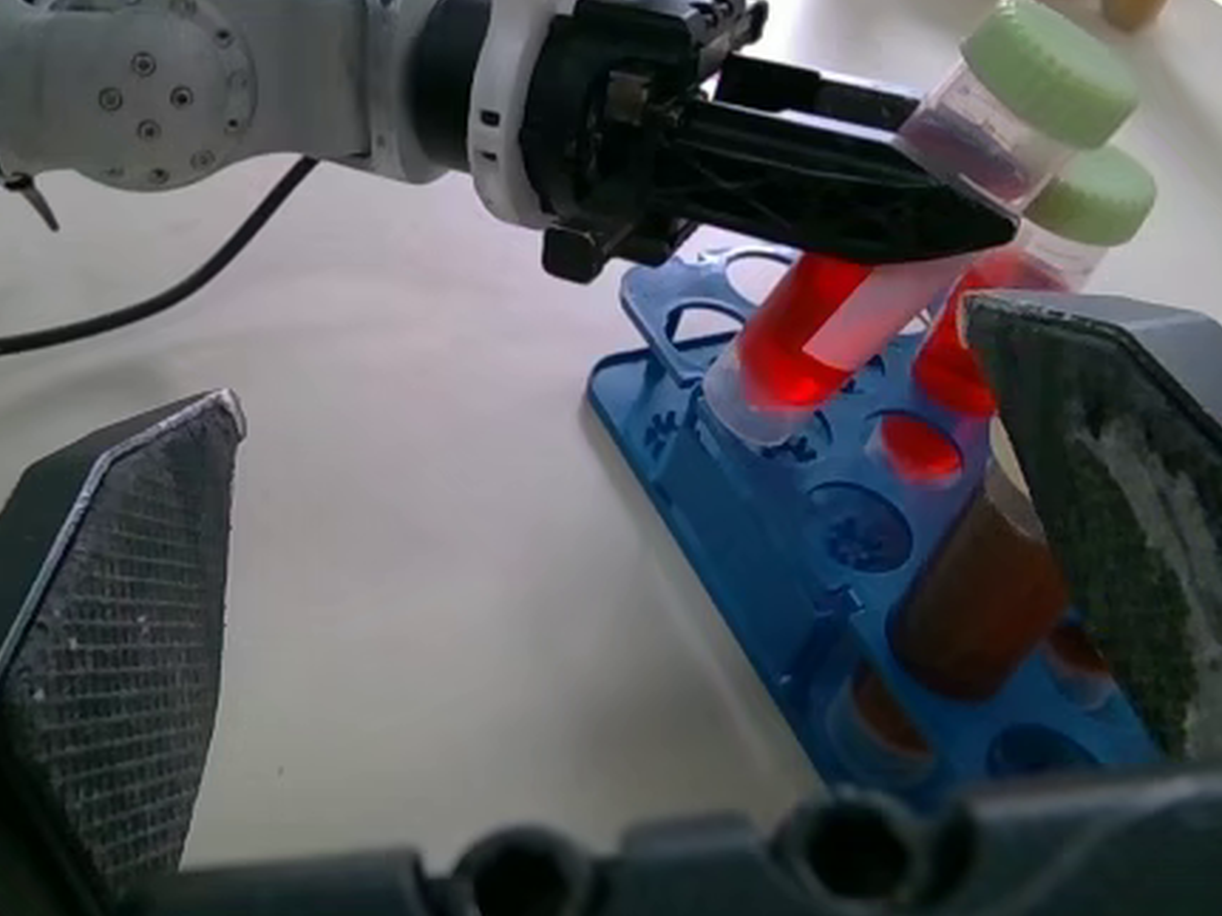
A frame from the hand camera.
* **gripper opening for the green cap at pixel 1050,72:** 0.032 m
